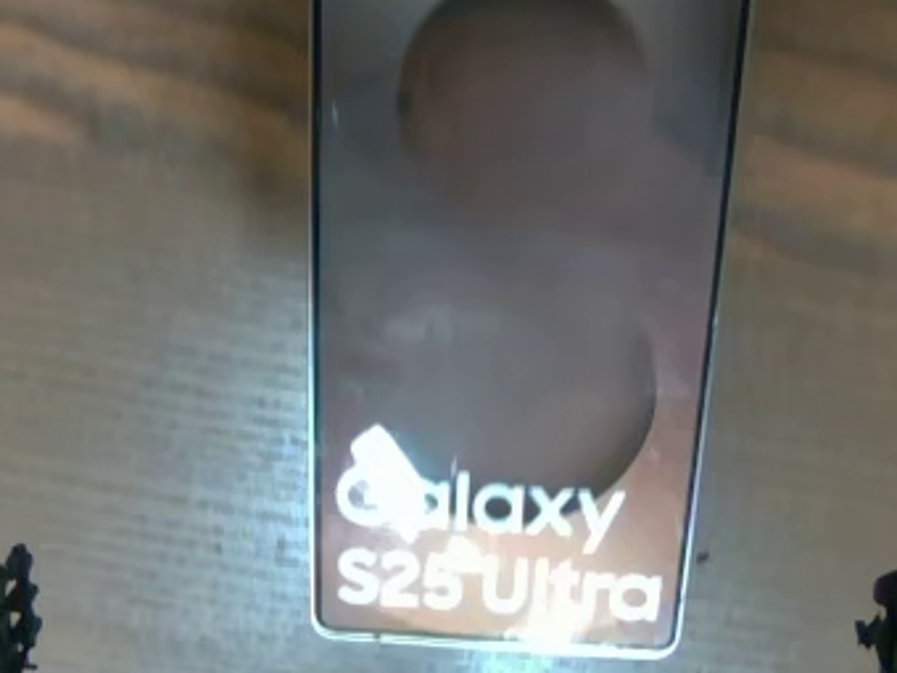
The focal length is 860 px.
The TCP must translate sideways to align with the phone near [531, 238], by 12mm right.
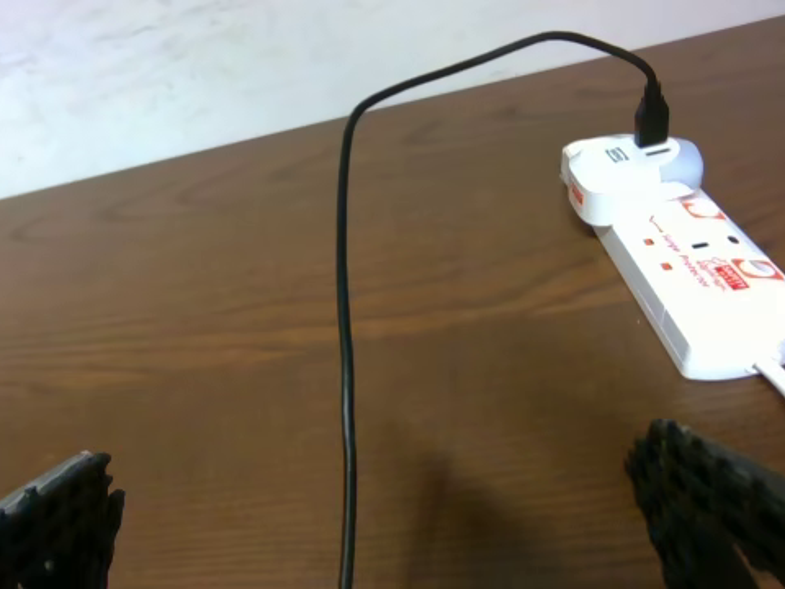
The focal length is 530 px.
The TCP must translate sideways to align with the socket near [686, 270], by 172mm right.
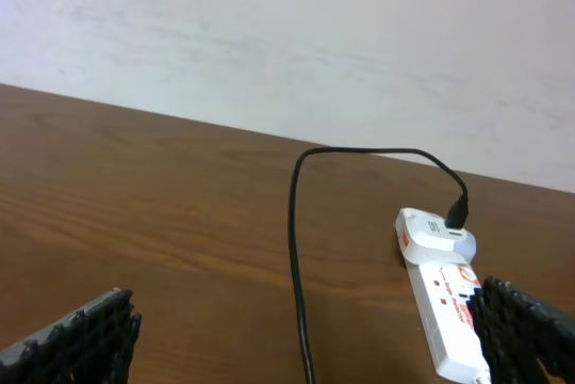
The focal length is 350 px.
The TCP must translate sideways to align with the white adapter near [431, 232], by 134mm right.
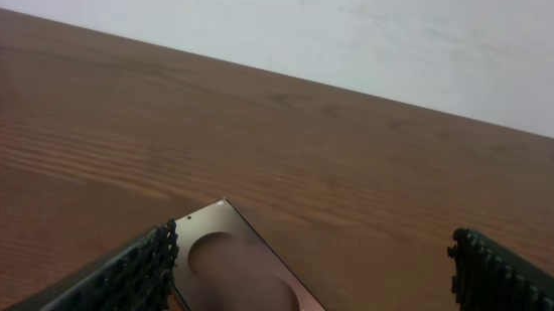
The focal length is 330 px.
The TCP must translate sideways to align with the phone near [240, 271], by 63mm left.
